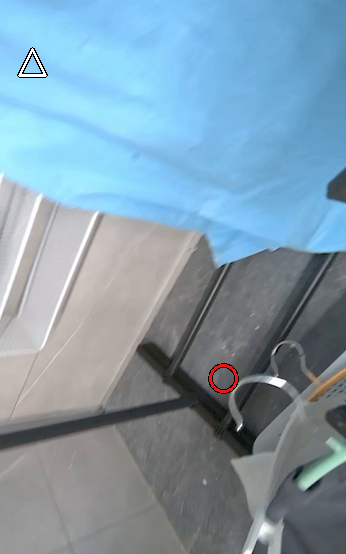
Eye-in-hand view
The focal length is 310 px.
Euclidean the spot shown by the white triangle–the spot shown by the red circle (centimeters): 53.8
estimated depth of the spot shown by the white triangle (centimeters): 27.2
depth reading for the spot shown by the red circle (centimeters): 59.0
